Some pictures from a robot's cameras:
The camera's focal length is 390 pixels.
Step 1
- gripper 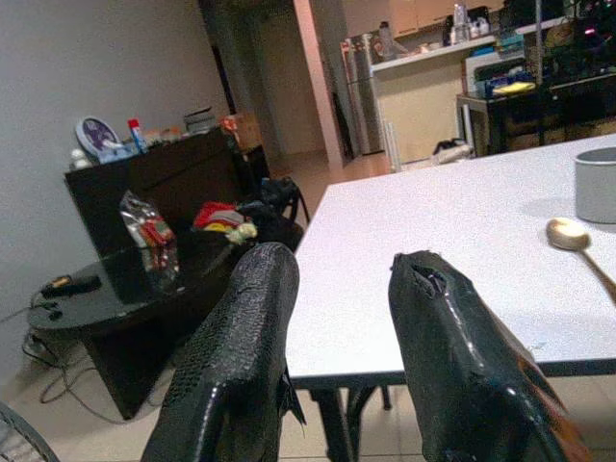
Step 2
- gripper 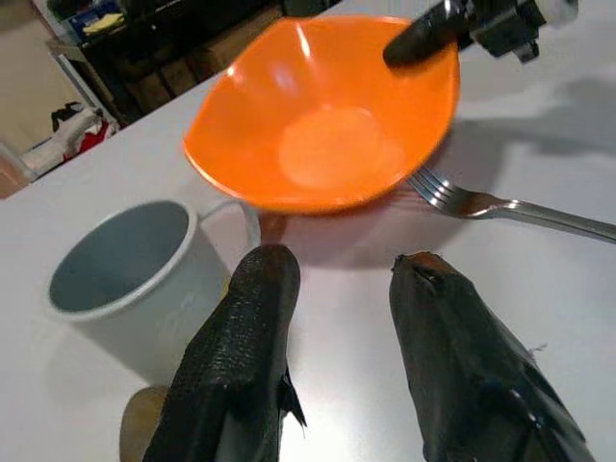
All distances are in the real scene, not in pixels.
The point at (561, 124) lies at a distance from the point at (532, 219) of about 10 centimeters.
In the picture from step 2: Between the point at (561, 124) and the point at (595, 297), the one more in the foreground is the point at (595, 297).
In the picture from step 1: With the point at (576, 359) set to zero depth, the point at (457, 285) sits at -23 centimeters.
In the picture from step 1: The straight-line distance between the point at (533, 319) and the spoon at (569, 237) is 15 centimeters.
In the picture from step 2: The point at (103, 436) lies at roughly 22 centimeters from the camera.
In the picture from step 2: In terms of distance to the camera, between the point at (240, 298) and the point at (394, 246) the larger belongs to the point at (394, 246).
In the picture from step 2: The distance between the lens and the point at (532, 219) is 24 centimeters.
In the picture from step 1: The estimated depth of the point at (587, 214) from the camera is 48 centimeters.
